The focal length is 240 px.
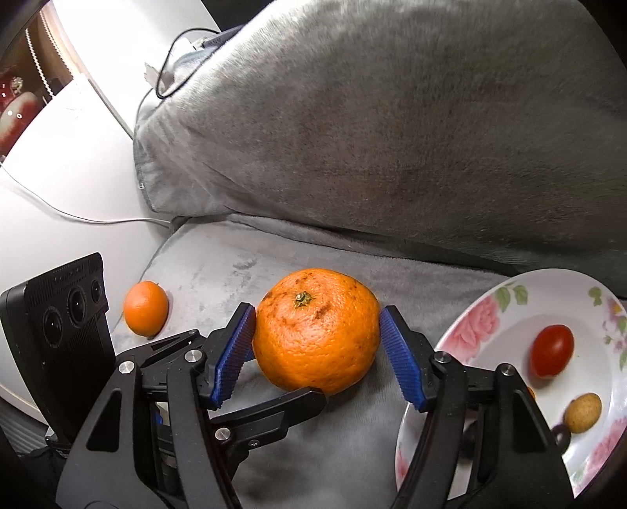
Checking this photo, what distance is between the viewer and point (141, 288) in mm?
253

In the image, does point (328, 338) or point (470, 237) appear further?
point (470, 237)

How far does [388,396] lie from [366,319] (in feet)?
0.22

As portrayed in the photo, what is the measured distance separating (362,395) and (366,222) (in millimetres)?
121

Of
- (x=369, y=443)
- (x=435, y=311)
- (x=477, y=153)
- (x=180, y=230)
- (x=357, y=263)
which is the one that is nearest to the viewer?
(x=477, y=153)

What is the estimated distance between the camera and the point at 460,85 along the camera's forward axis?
0.06m

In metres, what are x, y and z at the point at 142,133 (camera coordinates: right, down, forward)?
(-0.267, -0.176, 0.272)

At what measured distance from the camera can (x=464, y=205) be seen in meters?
0.11

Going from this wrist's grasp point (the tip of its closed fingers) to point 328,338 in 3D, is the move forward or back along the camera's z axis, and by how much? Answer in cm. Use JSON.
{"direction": "back", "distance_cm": 2.6}

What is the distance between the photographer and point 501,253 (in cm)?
12.5

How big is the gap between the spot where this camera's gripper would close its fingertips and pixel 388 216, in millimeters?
76

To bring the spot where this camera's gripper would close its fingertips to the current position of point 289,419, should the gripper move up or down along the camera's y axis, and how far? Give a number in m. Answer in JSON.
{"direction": "down", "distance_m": 0.041}

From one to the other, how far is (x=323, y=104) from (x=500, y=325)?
15.7 centimetres

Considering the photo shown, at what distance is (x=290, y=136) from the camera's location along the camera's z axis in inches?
5.14

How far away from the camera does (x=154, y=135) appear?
0.826 ft

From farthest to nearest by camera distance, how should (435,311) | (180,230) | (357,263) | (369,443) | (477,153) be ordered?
(180,230)
(357,263)
(435,311)
(369,443)
(477,153)

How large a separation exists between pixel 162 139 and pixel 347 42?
27.7 centimetres

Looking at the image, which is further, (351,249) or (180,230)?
(180,230)

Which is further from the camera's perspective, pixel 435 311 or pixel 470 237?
pixel 435 311

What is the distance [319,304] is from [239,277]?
0.543ft

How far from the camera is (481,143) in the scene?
0.254ft

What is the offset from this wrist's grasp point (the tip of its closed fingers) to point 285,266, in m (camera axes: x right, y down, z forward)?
(-0.030, -0.017, 0.106)

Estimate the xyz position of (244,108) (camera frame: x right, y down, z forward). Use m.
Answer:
(-0.044, -0.086, 0.127)

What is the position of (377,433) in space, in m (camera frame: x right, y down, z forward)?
(0.040, 0.119, 0.116)

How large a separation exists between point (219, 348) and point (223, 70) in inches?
6.10

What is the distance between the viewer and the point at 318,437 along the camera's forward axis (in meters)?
0.13

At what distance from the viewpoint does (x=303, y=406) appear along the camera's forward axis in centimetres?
9.1
